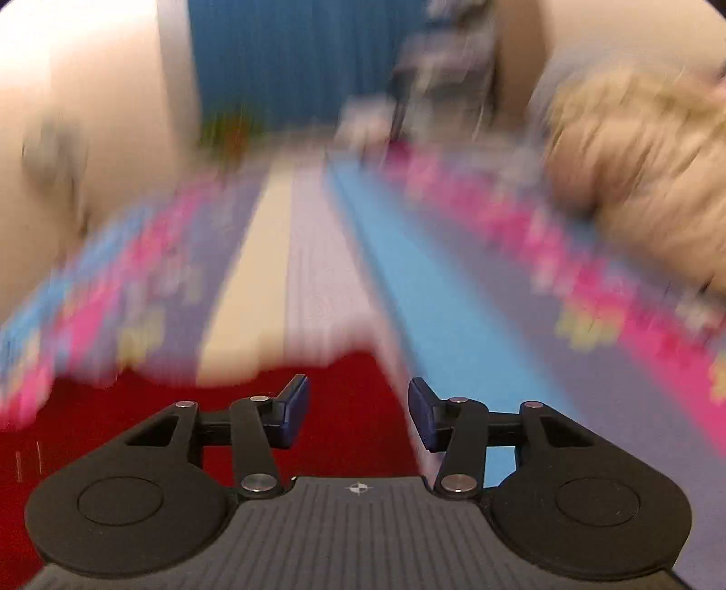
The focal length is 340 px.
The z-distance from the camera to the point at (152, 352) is 12.4 inches.
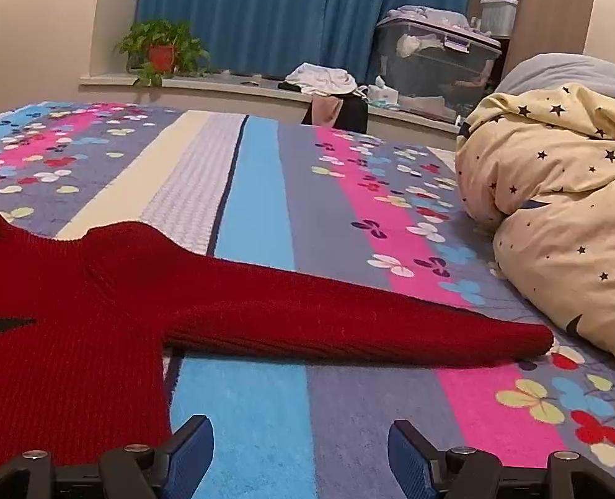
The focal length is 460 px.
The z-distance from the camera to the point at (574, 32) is 69.5 inches.
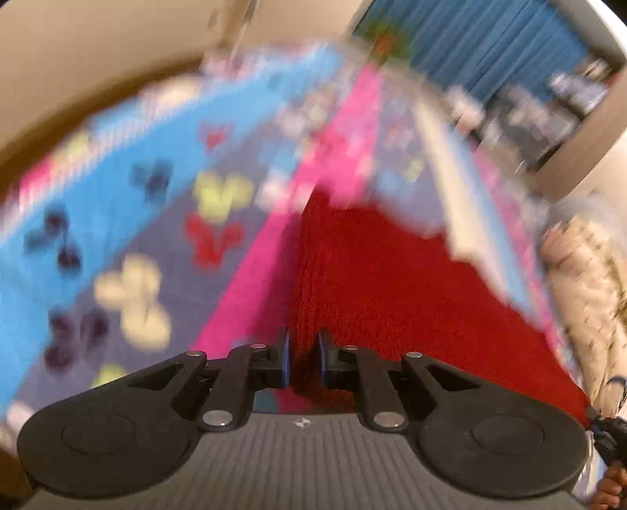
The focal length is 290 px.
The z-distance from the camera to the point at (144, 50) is 40.1 inches.
